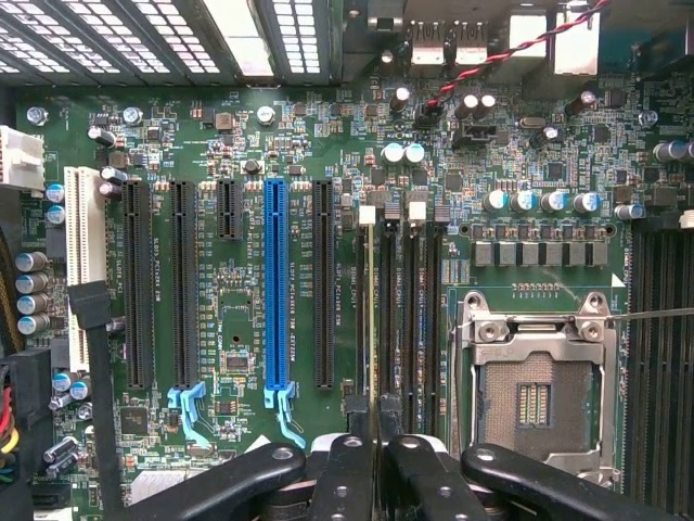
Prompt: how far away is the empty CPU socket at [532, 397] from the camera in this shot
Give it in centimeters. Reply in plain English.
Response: The photo places the empty CPU socket at [532, 397] at a depth of 19.3 centimetres.

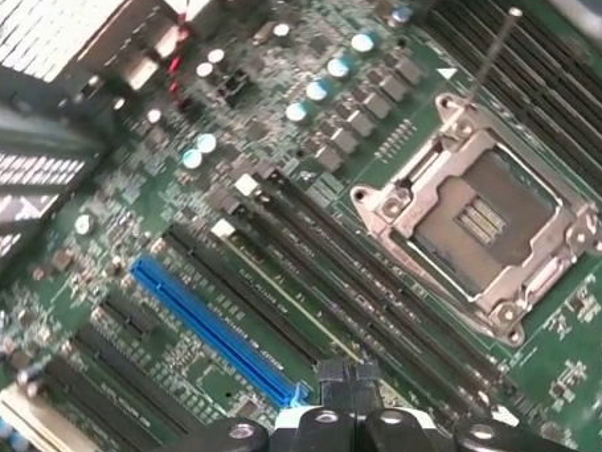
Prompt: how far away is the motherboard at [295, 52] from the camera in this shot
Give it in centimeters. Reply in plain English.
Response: The photo places the motherboard at [295, 52] at a depth of 22.8 centimetres.

